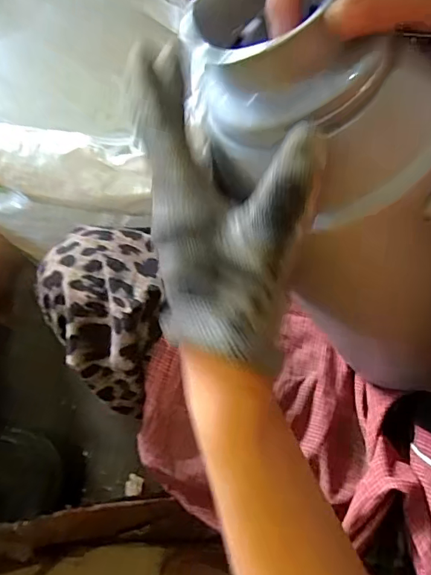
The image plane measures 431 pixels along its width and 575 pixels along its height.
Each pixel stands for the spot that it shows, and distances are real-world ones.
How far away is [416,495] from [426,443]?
4.1 cm

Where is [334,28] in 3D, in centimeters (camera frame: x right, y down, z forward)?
(4.9, -10.6, 16.3)

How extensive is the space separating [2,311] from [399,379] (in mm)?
851

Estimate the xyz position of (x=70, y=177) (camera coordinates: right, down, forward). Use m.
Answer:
(-0.145, -0.121, 0.489)

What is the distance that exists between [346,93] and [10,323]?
37.92 inches

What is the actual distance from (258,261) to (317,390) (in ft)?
0.853

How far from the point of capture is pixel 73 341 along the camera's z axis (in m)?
0.432

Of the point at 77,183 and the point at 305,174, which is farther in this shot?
the point at 77,183

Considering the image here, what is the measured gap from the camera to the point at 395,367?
0.386 metres

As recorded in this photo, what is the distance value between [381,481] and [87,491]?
2.067ft

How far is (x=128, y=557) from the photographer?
76.6cm

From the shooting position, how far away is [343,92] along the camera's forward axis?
0.175 meters

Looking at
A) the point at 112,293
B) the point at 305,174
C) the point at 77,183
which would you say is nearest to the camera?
the point at 305,174

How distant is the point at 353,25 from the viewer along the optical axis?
0.166 m

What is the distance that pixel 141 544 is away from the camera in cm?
77.0

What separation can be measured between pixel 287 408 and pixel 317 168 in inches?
11.26

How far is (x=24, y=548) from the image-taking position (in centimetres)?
72.0

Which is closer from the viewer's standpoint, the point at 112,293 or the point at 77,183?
the point at 112,293

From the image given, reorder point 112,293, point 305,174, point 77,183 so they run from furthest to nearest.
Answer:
point 77,183
point 112,293
point 305,174

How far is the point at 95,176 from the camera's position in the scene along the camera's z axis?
49.2 cm

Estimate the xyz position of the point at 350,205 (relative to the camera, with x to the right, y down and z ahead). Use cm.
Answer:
(6.5, -4.0, 20.0)

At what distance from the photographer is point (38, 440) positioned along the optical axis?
782 millimetres
